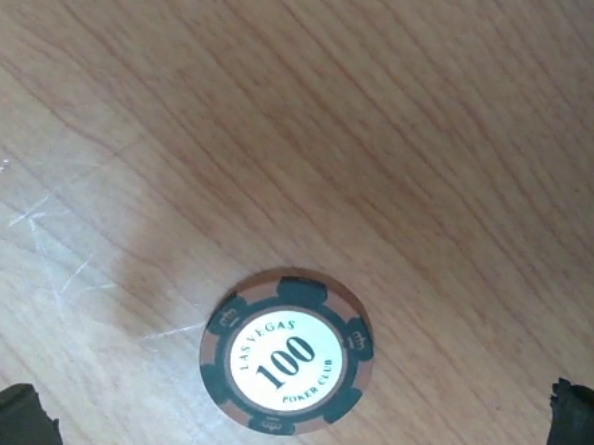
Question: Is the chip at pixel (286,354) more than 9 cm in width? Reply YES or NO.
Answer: NO

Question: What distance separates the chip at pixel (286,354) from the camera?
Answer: 12.0 cm

